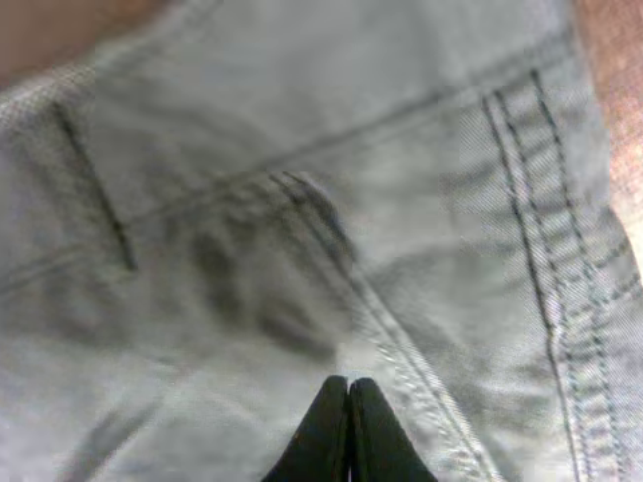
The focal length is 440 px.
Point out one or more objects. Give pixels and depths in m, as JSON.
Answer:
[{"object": "stitched cloth", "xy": [433, 201], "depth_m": 0.101}]

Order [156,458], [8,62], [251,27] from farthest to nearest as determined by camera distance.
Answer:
[156,458], [8,62], [251,27]

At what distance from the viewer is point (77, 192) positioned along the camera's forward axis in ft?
0.423

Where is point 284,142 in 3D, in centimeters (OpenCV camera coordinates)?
(-0.9, -2.4, 10.7)

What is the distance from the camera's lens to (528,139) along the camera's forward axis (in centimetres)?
9.1

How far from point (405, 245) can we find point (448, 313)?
0.020 meters

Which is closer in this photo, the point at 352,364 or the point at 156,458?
the point at 352,364

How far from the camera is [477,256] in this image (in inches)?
3.98

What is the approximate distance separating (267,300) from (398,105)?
0.205ft

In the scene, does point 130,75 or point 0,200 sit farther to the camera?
point 0,200

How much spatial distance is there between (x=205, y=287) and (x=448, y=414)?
7.6 cm

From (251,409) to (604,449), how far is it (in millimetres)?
98

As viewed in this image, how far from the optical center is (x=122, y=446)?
0.152 meters

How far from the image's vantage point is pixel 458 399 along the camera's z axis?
11.2cm

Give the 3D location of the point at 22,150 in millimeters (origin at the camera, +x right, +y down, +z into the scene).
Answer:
(-86, -26, 130)

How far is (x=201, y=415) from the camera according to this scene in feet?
0.458

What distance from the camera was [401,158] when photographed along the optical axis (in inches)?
3.96

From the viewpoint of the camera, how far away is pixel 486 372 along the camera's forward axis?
108mm
